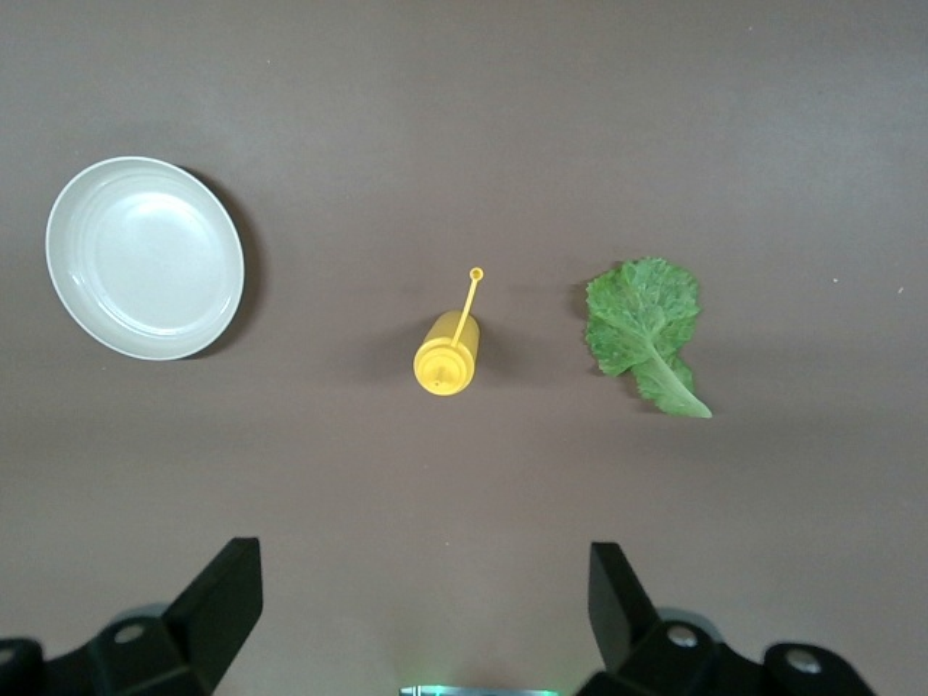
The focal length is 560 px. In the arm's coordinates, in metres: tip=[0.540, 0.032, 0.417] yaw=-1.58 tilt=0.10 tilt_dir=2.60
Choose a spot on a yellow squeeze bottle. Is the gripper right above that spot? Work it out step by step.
Yellow squeeze bottle: at (445, 355)
Going straight down, the gripper lands at: (468, 355)
Error right in the image: about -0.016 m
Error up in the image: about 0.002 m
Image right, in the arm's axes = (cos(yaw), sin(yaw)) = (cos(-1.58), sin(-1.58)) = (-0.009, -1.000)
Image up, in the arm's axes = (-sin(yaw), cos(yaw)) = (1.000, -0.009)
Move = error right * image right + error up * image up = -0.016 * (-0.009, -1.000) + 0.002 * (1.000, -0.009) = (0.002, 0.016) m
Target = tip + move = (0.540, 0.032) + (0.002, 0.016) = (0.542, 0.048) m
Length of the move = sqrt(0.002^2 + 0.016^2) = 0.016 m
Lined up (within 0.02 m)? 0.016 < 0.02, so yes
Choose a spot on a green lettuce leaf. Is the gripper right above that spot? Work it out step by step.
Green lettuce leaf: at (643, 303)
Going straight down, the gripper lands at: (468, 355)
Error right in the image: about 0.165 m
Error up in the image: about 0.026 m
Image right, in the arm's axes = (cos(yaw), sin(yaw)) = (cos(-1.58), sin(-1.58)) = (-0.009, -1.000)
Image up, in the arm's axes = (-sin(yaw), cos(yaw)) = (1.000, -0.009)
Move = error right * image right + error up * image up = 0.165 * (-0.009, -1.000) + 0.026 * (1.000, -0.009) = (0.025, -0.165) m
Target = tip + move = (0.540, 0.032) + (0.025, -0.165) = (0.565, -0.133) m
Length of the move = sqrt(0.025^2 + (-0.165)^2) = 0.167 m
Lined up (within 0.02 m)? 0.167 >= 0.02, so no
